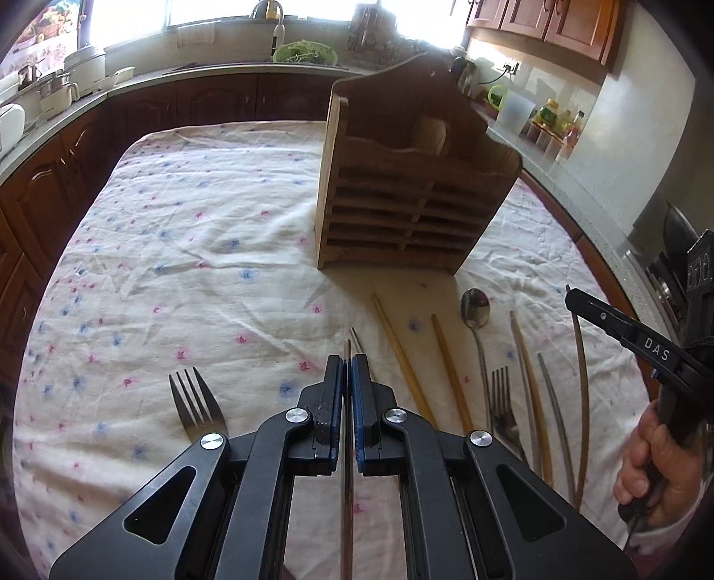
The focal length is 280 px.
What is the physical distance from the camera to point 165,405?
0.139 meters

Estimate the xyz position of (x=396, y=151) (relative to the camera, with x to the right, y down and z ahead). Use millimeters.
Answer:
(33, -89, 156)

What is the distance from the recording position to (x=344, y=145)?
150 millimetres

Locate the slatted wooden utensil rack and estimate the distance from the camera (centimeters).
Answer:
(402, 210), 19.5 centimeters

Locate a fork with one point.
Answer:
(192, 402)

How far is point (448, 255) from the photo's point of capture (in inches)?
9.55

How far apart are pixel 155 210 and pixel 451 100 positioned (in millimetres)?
314

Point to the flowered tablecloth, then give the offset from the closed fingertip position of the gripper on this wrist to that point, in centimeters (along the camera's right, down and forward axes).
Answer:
[179, 268], offset (-14.0, -5.6, 7.4)

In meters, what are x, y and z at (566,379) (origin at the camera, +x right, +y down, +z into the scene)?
(0.233, 0.090, 0.207)

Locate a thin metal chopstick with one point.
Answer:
[347,491]

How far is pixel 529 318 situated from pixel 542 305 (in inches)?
1.63

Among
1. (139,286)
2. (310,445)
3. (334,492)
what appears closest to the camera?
(310,445)

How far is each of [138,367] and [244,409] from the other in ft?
0.277

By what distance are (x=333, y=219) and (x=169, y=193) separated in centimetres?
22.1

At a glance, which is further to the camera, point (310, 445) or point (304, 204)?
point (304, 204)

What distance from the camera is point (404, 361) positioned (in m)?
0.192

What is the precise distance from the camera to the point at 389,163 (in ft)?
0.530

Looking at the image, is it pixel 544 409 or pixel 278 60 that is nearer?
pixel 544 409

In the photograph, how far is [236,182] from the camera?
293mm

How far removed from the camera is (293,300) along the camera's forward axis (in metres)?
0.208

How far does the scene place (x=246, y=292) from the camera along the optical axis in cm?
20.5

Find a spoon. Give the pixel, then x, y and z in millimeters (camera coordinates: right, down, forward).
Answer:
(475, 308), at (116, 14, 223)
